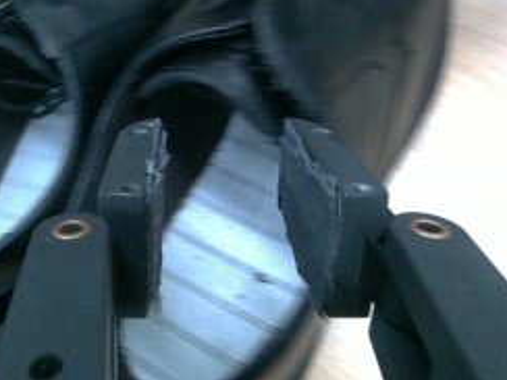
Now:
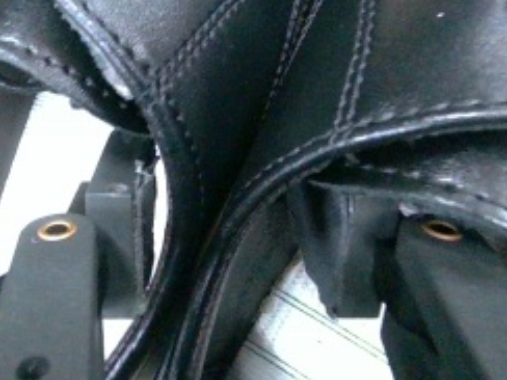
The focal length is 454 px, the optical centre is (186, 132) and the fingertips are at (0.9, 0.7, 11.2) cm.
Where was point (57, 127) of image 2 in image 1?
[34, 160]
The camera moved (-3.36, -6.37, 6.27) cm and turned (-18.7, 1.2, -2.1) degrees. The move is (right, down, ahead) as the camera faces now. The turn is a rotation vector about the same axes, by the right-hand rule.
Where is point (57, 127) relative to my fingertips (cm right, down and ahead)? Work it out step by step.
In image 1: (34, 160)
Lens distortion: small
With the camera's turn undone = (34, 160) rotated by (18.7, -1.2, 2.1) degrees = (19, 2)
Disparity in y = 2 - 127 = -125 px
Pixels from centre = 2 - 132 = -130 px
Depth = (focal length * move down - pixels from centre * move ahead) / disparity = (454 * (-6.37) - (-130) * 6.27) / (-125) = (-2891.98 - (-815.1)) / (-125) = -2076.88 / (-125) = 16.6 cm
Right of the camera = (x - centre x) * depth / focal length = (57 - 186) * 16.6 / 454 = -4.7 cm
Down from the camera = (y - centre y) * depth / focal length = (127 - 132) * 16.6 / 454 = -0.2 cm
From the fingertips = (right, down, depth) - fingertips = (-4.7, -0.2, 16.6) - (0.9, 0.7, 11.2) = (-5.6, -0.9, 5.4) cm
If I closed now, would that point be between the fingertips? no
